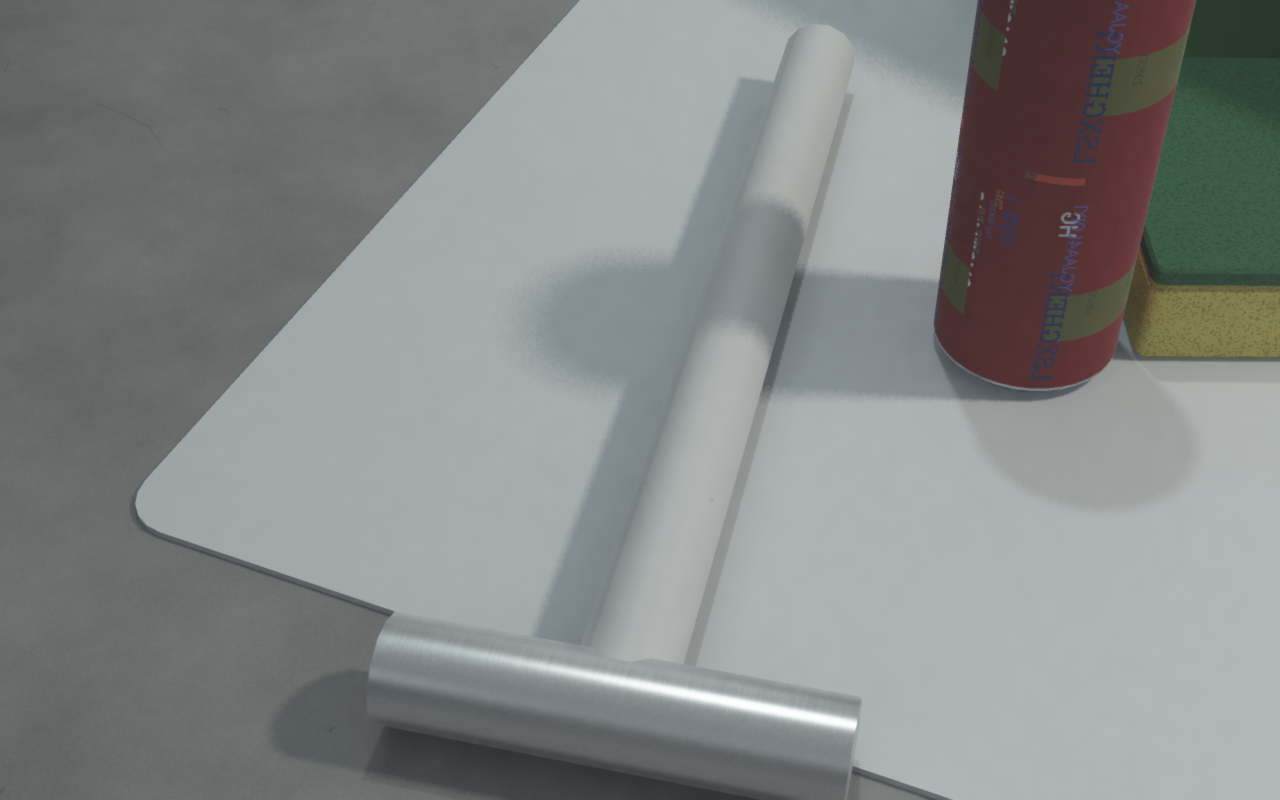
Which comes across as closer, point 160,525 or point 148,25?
point 160,525

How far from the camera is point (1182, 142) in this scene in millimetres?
537

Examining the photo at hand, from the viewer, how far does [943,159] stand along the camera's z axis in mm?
590

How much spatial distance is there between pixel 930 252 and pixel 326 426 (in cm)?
19.6

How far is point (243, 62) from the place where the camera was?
2.108 ft

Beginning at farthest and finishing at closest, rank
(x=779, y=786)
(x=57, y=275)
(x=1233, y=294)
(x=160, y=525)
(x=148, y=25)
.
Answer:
(x=148, y=25)
(x=57, y=275)
(x=1233, y=294)
(x=160, y=525)
(x=779, y=786)

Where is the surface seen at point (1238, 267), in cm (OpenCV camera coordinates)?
(16.7, -3.7, 49.1)

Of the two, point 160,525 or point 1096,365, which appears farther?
point 1096,365

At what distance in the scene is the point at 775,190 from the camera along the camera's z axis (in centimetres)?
53.4

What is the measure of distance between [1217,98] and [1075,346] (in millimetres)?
122

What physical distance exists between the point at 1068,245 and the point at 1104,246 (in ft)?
0.035

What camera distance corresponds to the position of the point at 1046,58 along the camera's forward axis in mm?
429

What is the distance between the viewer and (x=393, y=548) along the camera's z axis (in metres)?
0.459

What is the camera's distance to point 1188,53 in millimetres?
616

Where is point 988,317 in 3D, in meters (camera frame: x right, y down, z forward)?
(0.097, -0.023, 0.486)

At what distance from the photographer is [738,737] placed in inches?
15.11

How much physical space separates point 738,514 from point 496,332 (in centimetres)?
10.3

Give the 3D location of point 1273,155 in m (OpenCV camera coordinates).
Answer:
(0.192, -0.074, 0.532)

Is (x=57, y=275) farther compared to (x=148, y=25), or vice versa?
(x=148, y=25)

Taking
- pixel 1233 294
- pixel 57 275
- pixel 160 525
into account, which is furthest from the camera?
pixel 57 275

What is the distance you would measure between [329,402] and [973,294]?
0.184 metres

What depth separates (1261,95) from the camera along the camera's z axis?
1.827ft

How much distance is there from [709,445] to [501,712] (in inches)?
3.77
